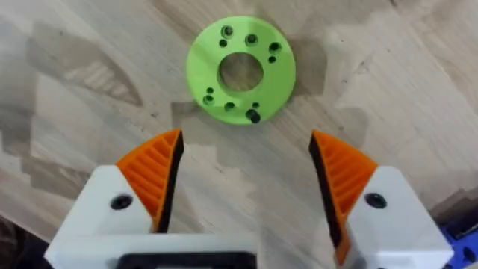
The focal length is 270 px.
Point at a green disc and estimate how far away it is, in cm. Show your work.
Position in the image: (241, 33)
Edges: (187, 70), (295, 70)
Size in pixels = 295 − 187 = 108 px
Real size ≈ 8.7 cm
Distance = focal length × real size / size in pixels = 270 × 8.7 / 108 = 21.8 cm
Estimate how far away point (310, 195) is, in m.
0.292
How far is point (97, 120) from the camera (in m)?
0.263
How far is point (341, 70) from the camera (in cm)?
23.3
